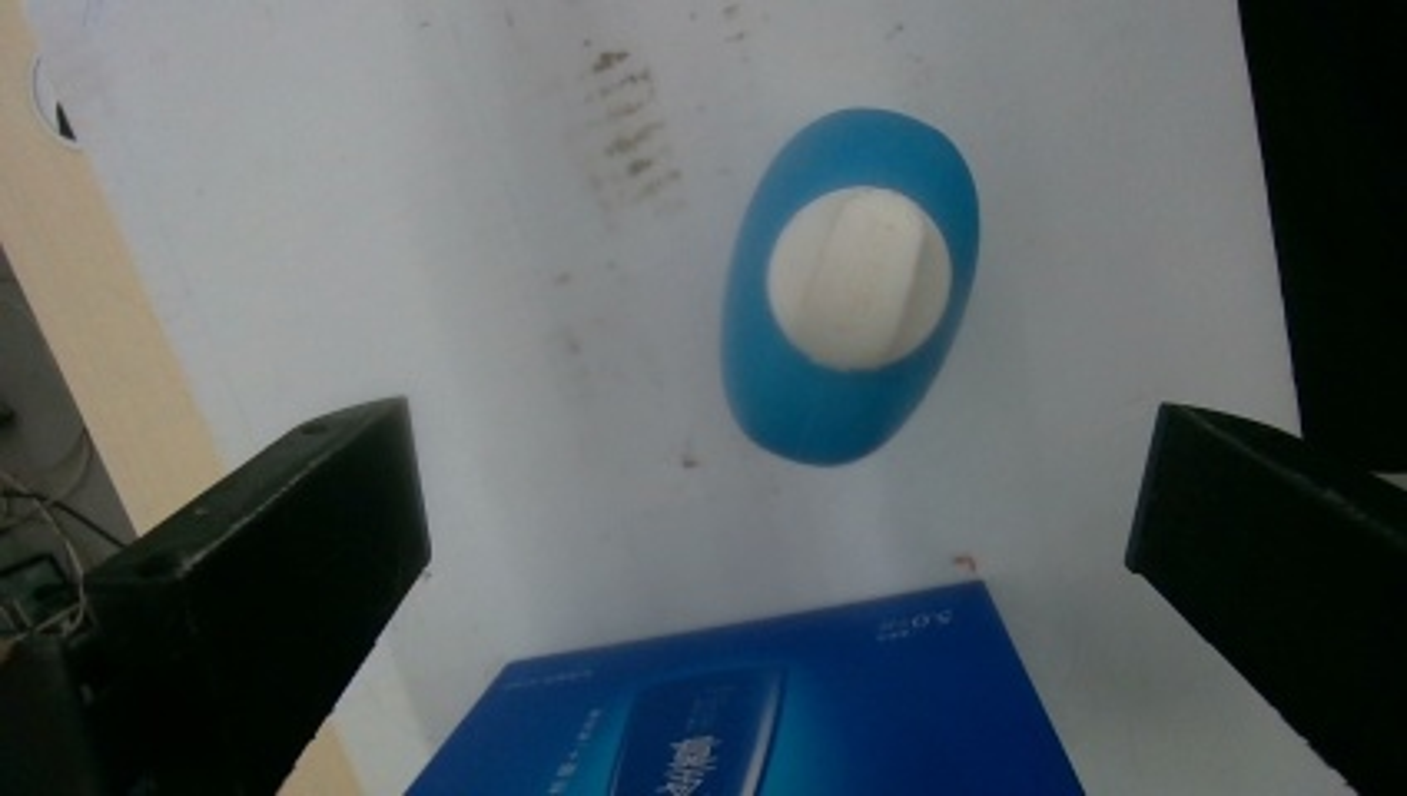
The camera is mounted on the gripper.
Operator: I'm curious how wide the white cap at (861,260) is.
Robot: About 3.2cm
